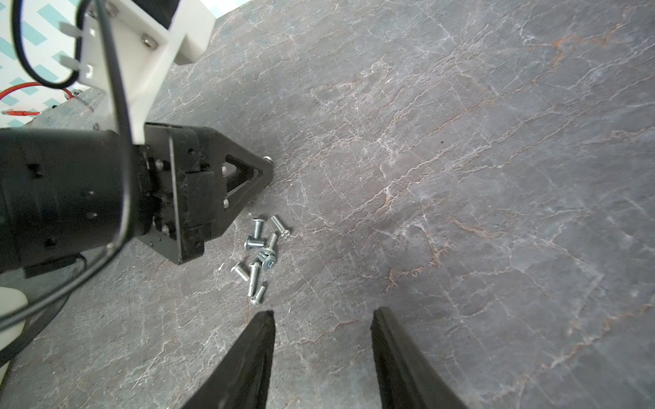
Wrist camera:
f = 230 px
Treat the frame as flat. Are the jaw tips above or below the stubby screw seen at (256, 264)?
below
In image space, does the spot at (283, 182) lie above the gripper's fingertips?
yes
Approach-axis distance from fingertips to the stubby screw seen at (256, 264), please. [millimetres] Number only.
77
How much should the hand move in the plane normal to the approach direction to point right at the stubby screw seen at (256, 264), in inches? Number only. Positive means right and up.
[-2.1, -1.4]
